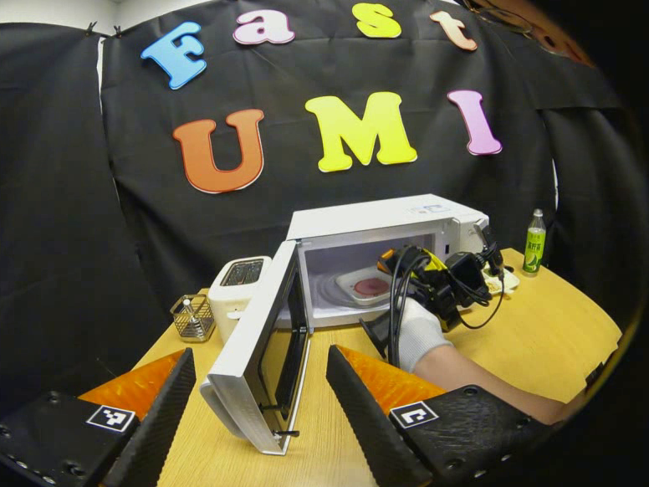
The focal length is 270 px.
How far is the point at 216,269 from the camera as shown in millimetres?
840

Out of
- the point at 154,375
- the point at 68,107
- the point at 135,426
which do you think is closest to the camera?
the point at 135,426

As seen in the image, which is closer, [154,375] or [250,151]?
[154,375]

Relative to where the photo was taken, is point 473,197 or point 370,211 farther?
point 473,197

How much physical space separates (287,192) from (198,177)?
292 millimetres

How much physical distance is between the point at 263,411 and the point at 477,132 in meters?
1.080

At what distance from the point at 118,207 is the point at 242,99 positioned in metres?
0.599

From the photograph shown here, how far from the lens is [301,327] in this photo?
1.642ft

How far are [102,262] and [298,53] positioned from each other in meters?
1.046

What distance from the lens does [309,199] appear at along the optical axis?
0.843 metres

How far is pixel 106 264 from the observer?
25.68 inches

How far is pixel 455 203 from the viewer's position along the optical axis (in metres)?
0.584

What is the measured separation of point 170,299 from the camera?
2.796 ft

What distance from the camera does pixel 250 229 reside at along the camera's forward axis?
32.49 inches

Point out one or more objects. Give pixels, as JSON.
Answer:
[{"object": "open door", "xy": [261, 360]}]

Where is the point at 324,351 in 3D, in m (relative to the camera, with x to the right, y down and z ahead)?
(0.010, 0.235, 0.478)

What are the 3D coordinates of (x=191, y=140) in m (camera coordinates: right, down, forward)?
(-0.413, -0.384, 0.722)

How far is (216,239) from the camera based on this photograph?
0.813 meters
